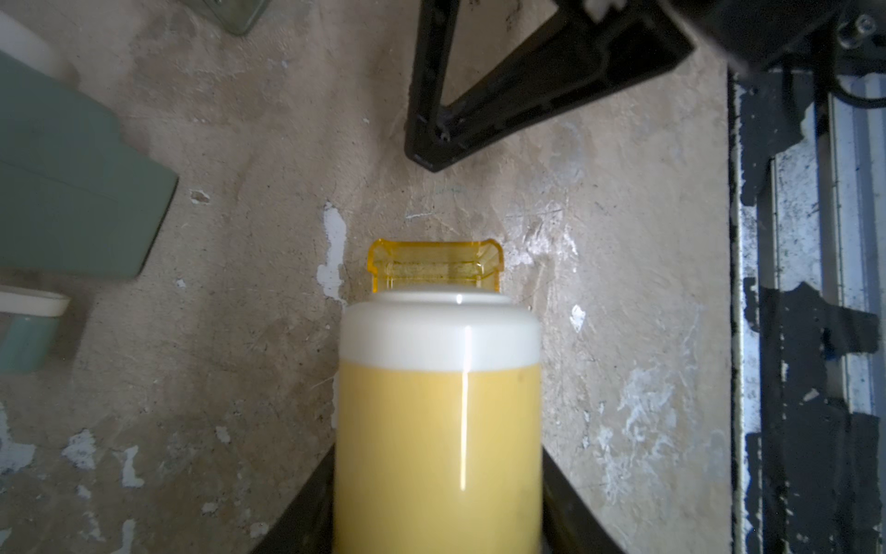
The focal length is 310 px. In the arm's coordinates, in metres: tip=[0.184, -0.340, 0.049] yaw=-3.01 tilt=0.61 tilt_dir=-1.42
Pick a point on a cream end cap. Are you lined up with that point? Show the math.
Cream end cap: pixel (439, 432)
Spot straight below the gripper: (441, 408)
Gap right in the image ≈ 0.001 m
Gap up in the image ≈ 0.015 m, after correcting for the viewing angle (in raw pixels, the point is below the landing spot)
Image right, in the arm's axes = (cos(yaw), sin(yaw)) = (cos(-3.01), sin(-3.01)) = (-0.991, -0.131)
Image up, in the arm's axes = (-sin(yaw), cos(yaw)) = (0.131, -0.991)
Move = gap right × image right + gap up × image up = 0.001 × (-0.991, -0.131) + 0.015 × (0.131, -0.991) = (0.001, -0.015) m
Goal = tip + move = (0.184, -0.340) + (0.001, -0.015) = (0.185, -0.355) m
Distance to move = √(0.001² + (-0.015)²) = 0.015 m
Lined up (within 0.02 m)? 0.015 < 0.02, so yes
